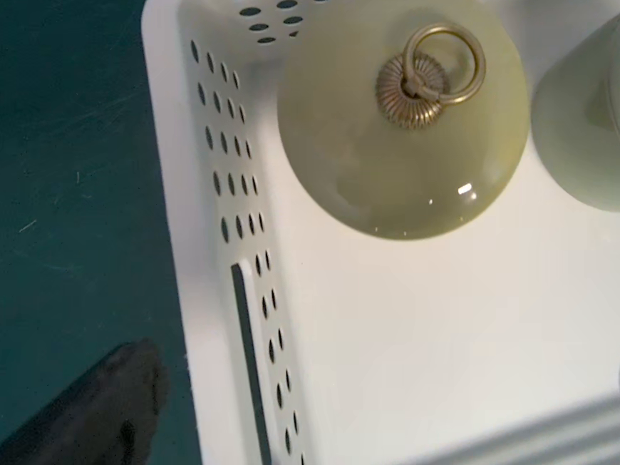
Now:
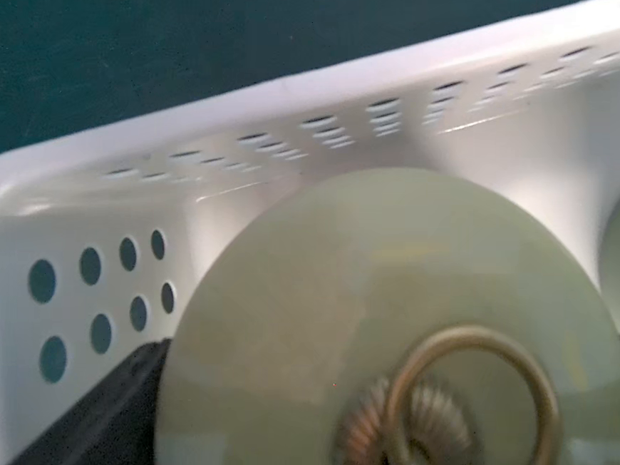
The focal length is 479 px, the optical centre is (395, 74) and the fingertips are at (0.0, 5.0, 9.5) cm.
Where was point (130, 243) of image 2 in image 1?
[224, 68]
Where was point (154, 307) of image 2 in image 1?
[235, 111]
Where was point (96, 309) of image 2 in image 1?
[214, 88]
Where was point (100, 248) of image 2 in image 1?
[213, 57]
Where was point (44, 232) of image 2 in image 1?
[196, 24]
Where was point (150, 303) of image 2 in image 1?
[234, 108]
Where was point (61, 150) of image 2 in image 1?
out of view
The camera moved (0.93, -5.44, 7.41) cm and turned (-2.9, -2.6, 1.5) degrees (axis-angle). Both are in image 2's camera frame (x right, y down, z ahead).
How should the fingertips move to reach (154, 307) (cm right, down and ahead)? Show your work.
Same point in image 1: (235, 111)
Lens distortion: small
Corrected for the turn = (235, 111) rotated by (2.9, 2.6, -1.5) degrees = (260, 90)
Parallax in y = 90 − 307 = -217 px
Pixels from centre = 90 − 74 = 16 px
Depth = (focal length × move down − pixels from centre × move ahead) ÷ parallax = (479 × (-5.44) − 16 × 7.41) ÷ (-217) = (-2605.76 − 118.56) ÷ (-217) = -2724.32 ÷ (-217) = 12.6 cm
Right of the camera ≈ -6.3 cm
Down from the camera ≈ 5.7 cm
Offset = (right, down, depth) − fingertips = (-6.3, 5.7, 12.6) − (0.0, 5.0, 9.5) = (-6.3, 0.7, 3.1) cm
Would closing now pinch that exact spot? no
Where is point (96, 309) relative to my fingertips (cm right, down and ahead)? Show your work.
Same point in image 1: (214, 88)
Lens distortion: small
Corrected for the turn = (214, 88) rotated by (2.9, 2.6, -1.5) degrees = (239, 68)
Parallax in y = 68 − 309 = -241 px
Pixels from centre = 68 − 74 = -6 px
Depth = (focal length × move down − pixels from centre × move ahead) ÷ parallax = (479 × (-5.44) − (-6) × 7.41) ÷ (-241) = (-2605.76 − (-44.46)) ÷ (-241) = -2561.3 ÷ (-241) = 10.6 cm
Right of the camera ≈ -6.6 cm
Down from the camera ≈ 4.9 cm
Offset = (right, down, depth) − fingertips = (-6.6, 4.9, 10.6) − (0.0, 5.0, 9.5) = (-6.6, -0.1, 1.1) cm
Would closing now pinch that exact spot? no
